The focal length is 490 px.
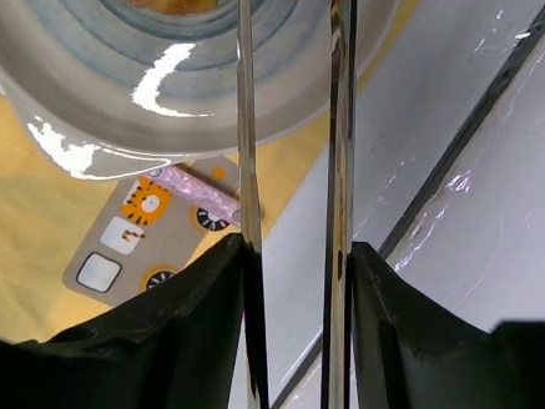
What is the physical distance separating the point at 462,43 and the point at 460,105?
30mm

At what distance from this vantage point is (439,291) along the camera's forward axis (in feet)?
0.889

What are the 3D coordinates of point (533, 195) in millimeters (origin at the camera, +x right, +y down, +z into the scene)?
(140, -5, 252)

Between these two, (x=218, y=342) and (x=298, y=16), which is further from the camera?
(x=298, y=16)

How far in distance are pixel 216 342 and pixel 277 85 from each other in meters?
0.140

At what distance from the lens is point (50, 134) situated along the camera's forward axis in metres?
0.211

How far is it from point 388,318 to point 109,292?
0.212m

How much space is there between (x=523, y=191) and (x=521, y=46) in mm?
75

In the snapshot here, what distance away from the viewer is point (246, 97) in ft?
0.727

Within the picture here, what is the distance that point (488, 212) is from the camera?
255mm

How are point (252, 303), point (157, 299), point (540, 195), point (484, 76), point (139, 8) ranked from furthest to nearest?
point (540, 195) → point (484, 76) → point (139, 8) → point (252, 303) → point (157, 299)

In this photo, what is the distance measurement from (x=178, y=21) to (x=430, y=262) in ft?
0.580

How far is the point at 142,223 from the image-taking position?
0.824 feet

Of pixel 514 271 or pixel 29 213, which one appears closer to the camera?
pixel 29 213

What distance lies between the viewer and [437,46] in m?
0.227

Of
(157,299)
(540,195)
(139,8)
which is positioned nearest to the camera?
(157,299)

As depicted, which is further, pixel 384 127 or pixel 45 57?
pixel 384 127

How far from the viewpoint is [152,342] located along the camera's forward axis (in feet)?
0.232

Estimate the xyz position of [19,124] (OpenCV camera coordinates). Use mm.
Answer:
(-115, -37, 232)

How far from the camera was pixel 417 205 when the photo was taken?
25.4cm

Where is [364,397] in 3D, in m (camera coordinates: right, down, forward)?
(0.018, 0.037, 0.094)

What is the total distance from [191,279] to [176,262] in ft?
0.518

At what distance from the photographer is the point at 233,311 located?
5.13 inches
